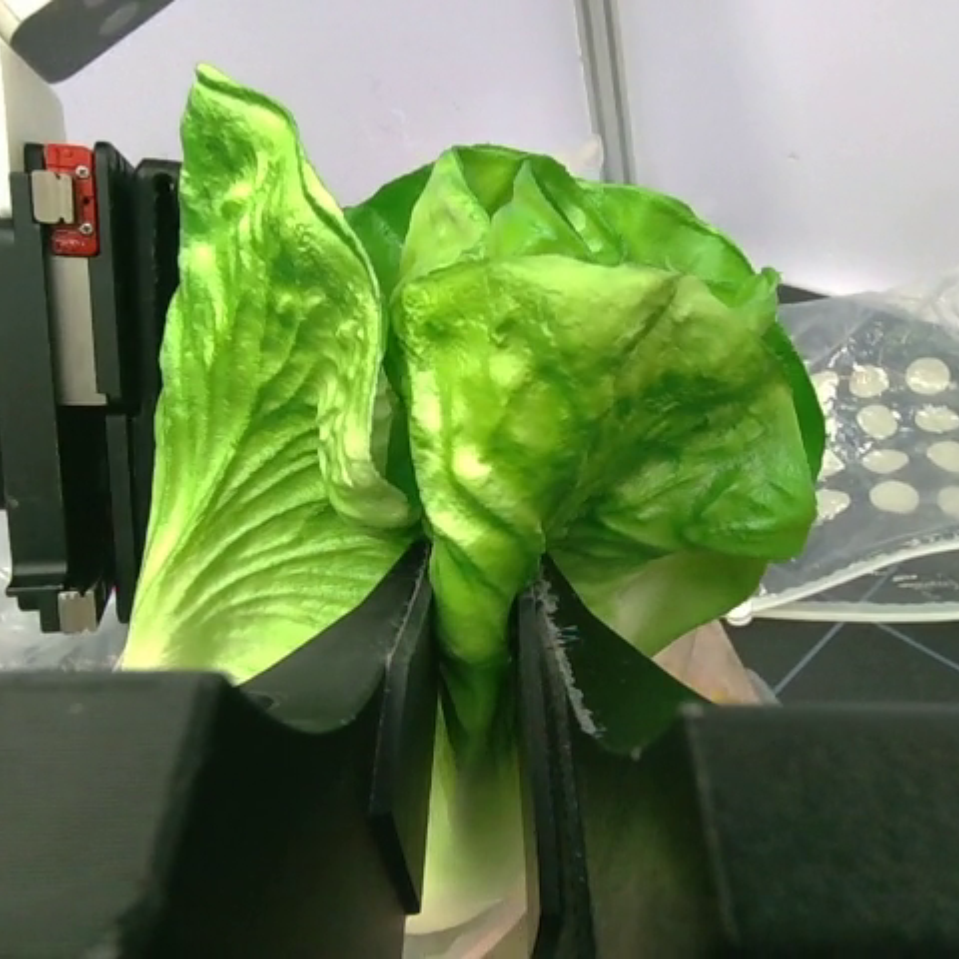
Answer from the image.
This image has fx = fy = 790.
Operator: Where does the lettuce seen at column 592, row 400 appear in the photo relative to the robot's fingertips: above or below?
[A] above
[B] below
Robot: A
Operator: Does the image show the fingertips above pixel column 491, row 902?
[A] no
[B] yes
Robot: B
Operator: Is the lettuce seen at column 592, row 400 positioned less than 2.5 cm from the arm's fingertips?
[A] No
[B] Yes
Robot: A
